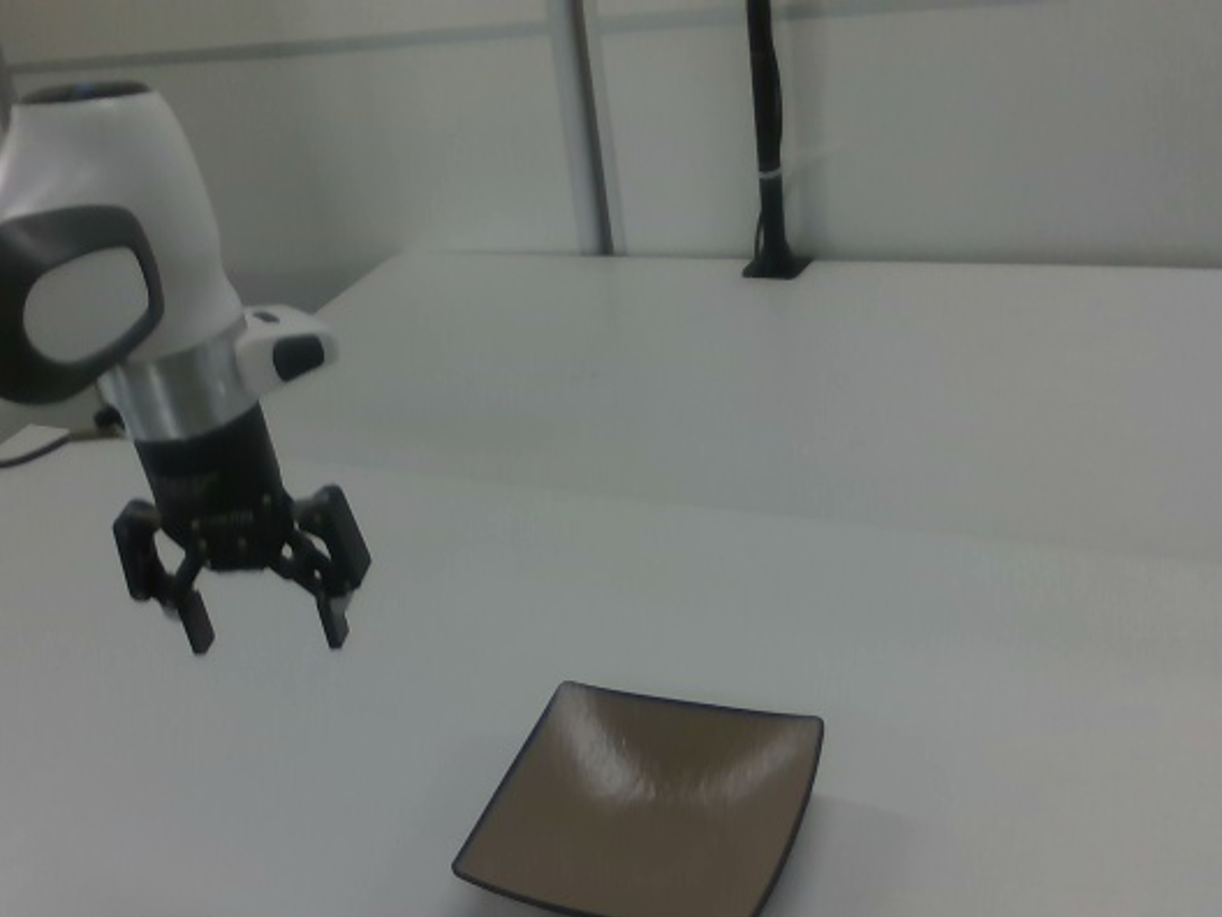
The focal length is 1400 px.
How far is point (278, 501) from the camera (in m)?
0.819
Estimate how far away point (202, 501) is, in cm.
79.1
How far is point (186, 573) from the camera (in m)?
0.848
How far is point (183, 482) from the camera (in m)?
0.785
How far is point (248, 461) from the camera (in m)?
0.793
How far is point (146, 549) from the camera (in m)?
0.860
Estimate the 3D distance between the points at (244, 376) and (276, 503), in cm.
8.5
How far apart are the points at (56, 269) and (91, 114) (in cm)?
8.5
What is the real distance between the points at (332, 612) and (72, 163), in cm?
30.7
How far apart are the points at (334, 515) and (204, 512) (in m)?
0.075
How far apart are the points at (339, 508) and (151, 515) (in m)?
0.117
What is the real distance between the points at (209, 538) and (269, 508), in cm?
4.4
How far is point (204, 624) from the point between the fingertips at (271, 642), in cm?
4.5
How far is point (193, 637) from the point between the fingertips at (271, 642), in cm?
4.9
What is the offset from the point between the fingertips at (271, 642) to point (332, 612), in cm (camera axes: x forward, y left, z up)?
-3.2, -4.1, 2.0
